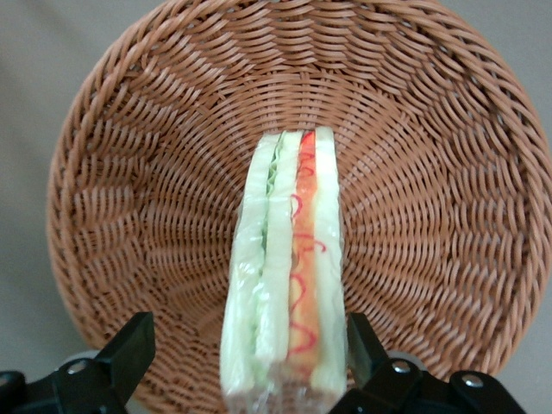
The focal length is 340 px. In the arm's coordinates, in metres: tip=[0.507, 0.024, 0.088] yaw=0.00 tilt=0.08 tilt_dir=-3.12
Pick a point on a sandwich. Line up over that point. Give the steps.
Sandwich: at (288, 285)
Going straight down, the gripper lands at: (253, 318)
Error right in the image: about 0.018 m
Error up in the image: about 0.025 m
Image right, in the arm's axes = (cos(yaw), sin(yaw)) = (cos(0.00), sin(0.00)) = (1.000, 0.000)
Image up, in the arm's axes = (-sin(yaw), cos(yaw)) = (0.000, 1.000)
Move = error right * image right + error up * image up = 0.018 * (1.000, 0.000) + 0.025 * (0.000, 1.000) = (0.018, 0.025) m
New position = tip + move = (0.507, 0.024) + (0.018, 0.025) = (0.525, 0.049) m
Length of the move = sqrt(0.018^2 + 0.025^2) = 0.031 m
Lined up already (within 0.02 m)? 0.031 >= 0.02, so no
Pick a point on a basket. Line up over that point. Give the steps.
Basket: at (414, 216)
Going straight down, the gripper lands at: (253, 318)
Error right in the image: about 0.100 m
Error up in the image: about 0.037 m
Image right, in the arm's axes = (cos(yaw), sin(yaw)) = (cos(0.00), sin(0.00)) = (1.000, 0.000)
Image up, in the arm's axes = (-sin(yaw), cos(yaw)) = (0.000, 1.000)
Move = error right * image right + error up * image up = 0.100 * (1.000, 0.000) + 0.037 * (0.000, 1.000) = (0.100, 0.037) m
New position = tip + move = (0.507, 0.024) + (0.100, 0.037) = (0.607, 0.061) m
Length of the move = sqrt(0.100^2 + 0.037^2) = 0.107 m
Lined up already (within 0.02 m)? 0.107 >= 0.02, so no
